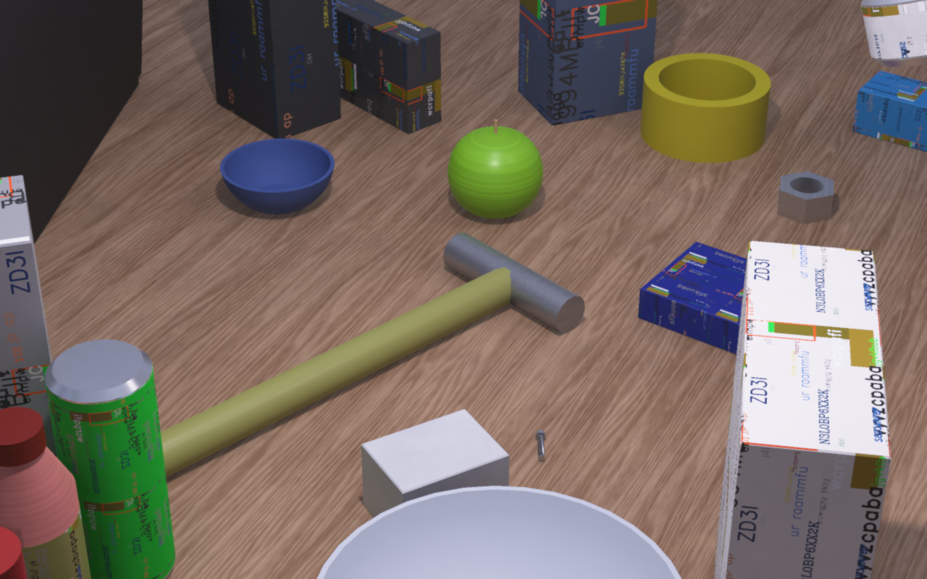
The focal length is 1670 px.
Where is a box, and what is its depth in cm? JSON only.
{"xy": [389, 64], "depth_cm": 132.1}
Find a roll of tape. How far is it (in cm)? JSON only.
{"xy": [703, 119], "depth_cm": 127.7}
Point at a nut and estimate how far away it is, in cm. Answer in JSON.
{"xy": [805, 197], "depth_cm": 120.9}
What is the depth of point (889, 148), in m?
1.317
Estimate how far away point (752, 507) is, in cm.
69.5
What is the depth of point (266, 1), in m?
1.266
